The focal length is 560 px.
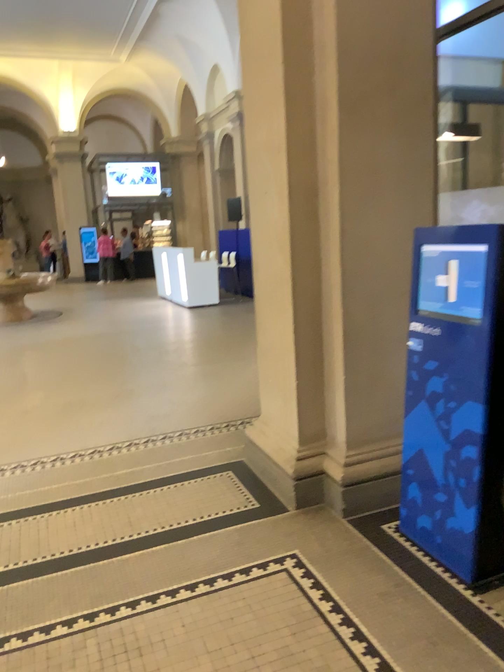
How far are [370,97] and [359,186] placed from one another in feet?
1.34

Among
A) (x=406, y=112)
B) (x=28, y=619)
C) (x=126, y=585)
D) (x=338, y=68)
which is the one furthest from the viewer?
(x=406, y=112)

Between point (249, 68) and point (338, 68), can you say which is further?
point (249, 68)

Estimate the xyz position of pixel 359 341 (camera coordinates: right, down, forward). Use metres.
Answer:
(0.54, 0.04, 2.80)

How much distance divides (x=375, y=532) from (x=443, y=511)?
0.42 meters

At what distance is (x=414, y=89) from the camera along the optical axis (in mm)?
2674

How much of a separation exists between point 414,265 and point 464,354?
47 cm

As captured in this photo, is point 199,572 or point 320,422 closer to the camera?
point 199,572

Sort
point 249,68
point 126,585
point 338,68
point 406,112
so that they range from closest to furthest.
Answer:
point 126,585
point 338,68
point 406,112
point 249,68

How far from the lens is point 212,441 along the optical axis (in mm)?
3861

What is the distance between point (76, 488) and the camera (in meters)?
3.26

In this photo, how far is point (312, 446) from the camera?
292 cm

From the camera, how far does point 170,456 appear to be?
11.9ft

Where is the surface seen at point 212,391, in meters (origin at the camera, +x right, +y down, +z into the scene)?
(-0.36, 0.50, 4.91)

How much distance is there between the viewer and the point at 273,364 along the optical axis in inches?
122

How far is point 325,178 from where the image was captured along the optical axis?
8.55 feet

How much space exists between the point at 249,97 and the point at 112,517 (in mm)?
2299

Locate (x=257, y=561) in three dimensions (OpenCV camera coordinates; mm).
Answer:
(18, 992, 2424)

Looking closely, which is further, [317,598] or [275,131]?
[275,131]

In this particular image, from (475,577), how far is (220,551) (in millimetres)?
1074

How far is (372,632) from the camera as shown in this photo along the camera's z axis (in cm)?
198

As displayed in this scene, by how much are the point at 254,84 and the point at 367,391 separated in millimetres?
1677

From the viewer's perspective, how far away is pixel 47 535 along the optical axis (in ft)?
9.02
